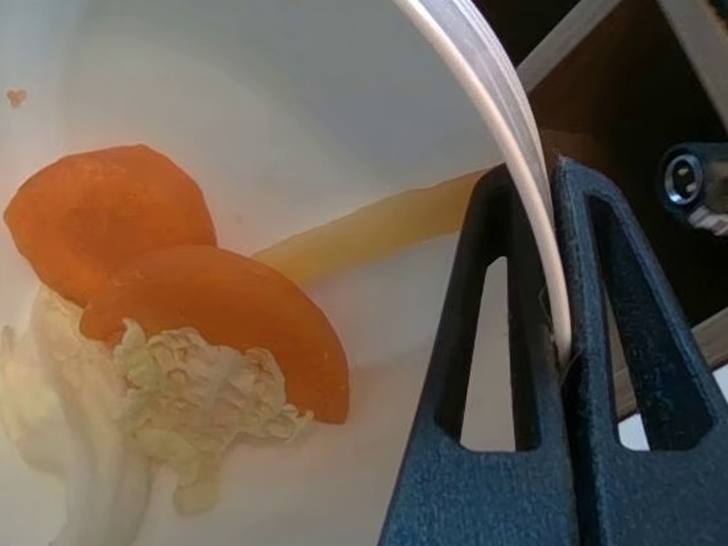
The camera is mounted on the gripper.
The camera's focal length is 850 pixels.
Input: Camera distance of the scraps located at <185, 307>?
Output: about 15.2 cm
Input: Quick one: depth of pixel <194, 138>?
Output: about 15.0 cm
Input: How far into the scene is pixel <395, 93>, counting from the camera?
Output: about 13.2 cm
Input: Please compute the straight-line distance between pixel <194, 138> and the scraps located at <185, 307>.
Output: about 2.9 cm
